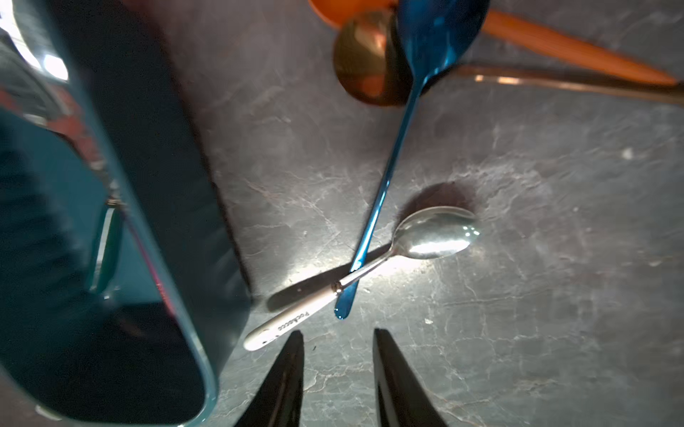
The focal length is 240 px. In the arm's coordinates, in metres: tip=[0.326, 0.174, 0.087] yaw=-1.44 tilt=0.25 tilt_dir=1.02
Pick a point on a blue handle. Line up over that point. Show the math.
Blue handle: at (345, 300)
Where the gripper would land: (361, 252)
Error right in the picture ≈ -0.010 m
Error up in the picture ≈ -0.036 m
Picture right, in the arm's axes = (cos(yaw), sin(yaw)) = (cos(-1.44), sin(-1.44)) = (0.130, -0.991)
Picture up, in the arm's axes = (-sin(yaw), cos(yaw)) = (0.991, 0.130)
Move = error right · picture right + error up · picture up = -0.010 · (0.130, -0.991) + (-0.036) · (0.991, 0.130) = (-0.037, 0.005) m
Goal = tip + move = (0.326, 0.174) + (-0.037, 0.005) = (0.289, 0.179) m
Length of the move = √((-0.037)² + 0.005²) = 0.037 m
Lined up before moving (within 0.02 m)? 0.037 ≥ 0.02, so no
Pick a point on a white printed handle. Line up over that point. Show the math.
White printed handle: at (298, 313)
Where the gripper would land: (361, 252)
Error right in the picture ≈ -0.045 m
Error up in the picture ≈ -0.048 m
Picture right, in the arm's axes = (cos(yaw), sin(yaw)) = (cos(-1.44), sin(-1.44)) = (0.130, -0.991)
Picture up, in the arm's axes = (-sin(yaw), cos(yaw)) = (0.991, 0.130)
Move = error right · picture right + error up · picture up = -0.045 · (0.130, -0.991) + (-0.048) · (0.991, 0.130) = (-0.053, 0.038) m
Goal = tip + move = (0.326, 0.174) + (-0.053, 0.038) = (0.273, 0.212) m
Length of the move = √((-0.053)² + 0.038²) = 0.065 m
Lined up before moving (within 0.02 m)? 0.065 ≥ 0.02, so no
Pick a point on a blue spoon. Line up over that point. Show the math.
Blue spoon: at (438, 25)
Where the gripper would land: (361, 252)
Error right in the picture ≈ 0.034 m
Error up in the picture ≈ 0.121 m
Picture right, in the arm's axes = (cos(yaw), sin(yaw)) = (cos(-1.44), sin(-1.44)) = (0.130, -0.991)
Picture up, in the arm's axes = (-sin(yaw), cos(yaw)) = (0.991, 0.130)
Move = error right · picture right + error up · picture up = 0.034 · (0.130, -0.991) + 0.121 · (0.991, 0.130) = (0.124, -0.018) m
Goal = tip + move = (0.326, 0.174) + (0.124, -0.018) = (0.450, 0.156) m
Length of the move = √(0.124² + (-0.018)²) = 0.125 m
Lined up before moving (within 0.02 m)? 0.125 ≥ 0.02, so no
